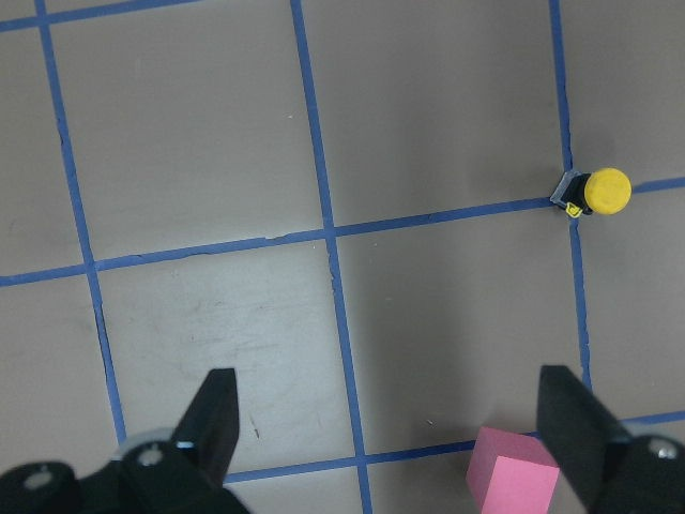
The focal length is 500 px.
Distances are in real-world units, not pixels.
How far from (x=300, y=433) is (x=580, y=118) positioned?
1.370ft

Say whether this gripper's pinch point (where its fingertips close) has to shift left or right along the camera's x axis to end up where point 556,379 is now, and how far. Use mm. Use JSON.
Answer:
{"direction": "right", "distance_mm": 43}

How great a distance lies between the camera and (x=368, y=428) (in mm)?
514

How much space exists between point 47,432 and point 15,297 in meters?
0.142

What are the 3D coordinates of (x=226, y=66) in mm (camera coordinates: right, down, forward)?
(-118, -178, 472)

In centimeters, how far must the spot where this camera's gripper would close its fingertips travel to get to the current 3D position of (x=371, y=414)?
37.4

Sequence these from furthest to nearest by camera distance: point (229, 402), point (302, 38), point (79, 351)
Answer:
point (79, 351), point (302, 38), point (229, 402)

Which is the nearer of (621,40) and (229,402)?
(229,402)

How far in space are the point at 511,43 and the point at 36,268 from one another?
508 mm

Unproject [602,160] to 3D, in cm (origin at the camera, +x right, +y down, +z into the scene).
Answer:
(24.4, -9.2, 48.6)

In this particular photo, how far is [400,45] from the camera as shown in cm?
47.2

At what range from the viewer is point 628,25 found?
472 mm

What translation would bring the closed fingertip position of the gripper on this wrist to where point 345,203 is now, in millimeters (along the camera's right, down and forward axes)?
(-17, -88, 328)

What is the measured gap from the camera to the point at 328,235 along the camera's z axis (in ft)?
1.611

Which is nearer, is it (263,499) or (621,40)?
(621,40)

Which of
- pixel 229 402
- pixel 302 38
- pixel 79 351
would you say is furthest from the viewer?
pixel 79 351

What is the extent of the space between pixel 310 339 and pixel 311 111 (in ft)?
0.732

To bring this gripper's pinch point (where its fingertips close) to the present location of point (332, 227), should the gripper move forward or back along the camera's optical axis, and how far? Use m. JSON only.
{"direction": "forward", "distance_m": 0.331}

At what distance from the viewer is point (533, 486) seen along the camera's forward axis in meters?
0.460

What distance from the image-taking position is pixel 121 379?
0.505m

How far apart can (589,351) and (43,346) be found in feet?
1.805

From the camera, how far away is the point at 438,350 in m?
0.505

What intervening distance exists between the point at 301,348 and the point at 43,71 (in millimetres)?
362

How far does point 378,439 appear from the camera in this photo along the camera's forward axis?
51.5cm

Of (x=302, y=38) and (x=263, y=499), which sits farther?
(x=263, y=499)

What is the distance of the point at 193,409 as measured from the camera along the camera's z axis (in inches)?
4.68

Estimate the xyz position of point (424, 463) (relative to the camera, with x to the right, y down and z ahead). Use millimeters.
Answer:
(76, 215, 518)
